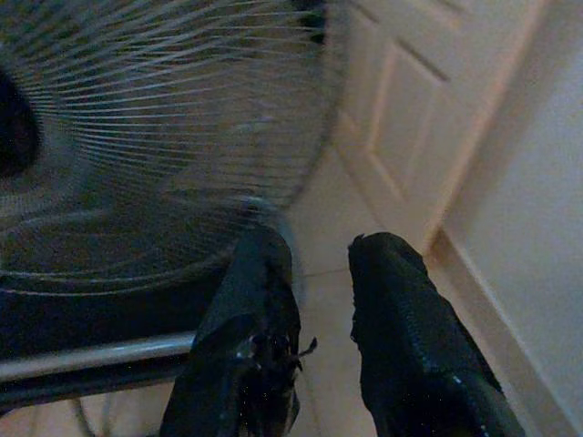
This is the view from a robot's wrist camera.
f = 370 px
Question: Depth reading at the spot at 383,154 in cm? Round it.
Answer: The depth is 99 centimetres.

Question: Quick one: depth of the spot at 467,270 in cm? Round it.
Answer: 91 centimetres or so.

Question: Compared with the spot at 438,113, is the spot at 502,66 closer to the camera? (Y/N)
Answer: Y.

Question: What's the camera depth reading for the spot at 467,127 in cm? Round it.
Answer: The depth is 72 centimetres.

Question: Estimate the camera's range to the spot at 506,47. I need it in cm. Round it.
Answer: That's 59 centimetres.

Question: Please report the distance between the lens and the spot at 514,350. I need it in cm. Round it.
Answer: 79 centimetres from the camera.

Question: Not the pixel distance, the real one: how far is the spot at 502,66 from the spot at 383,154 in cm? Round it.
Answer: Looks like 40 centimetres.

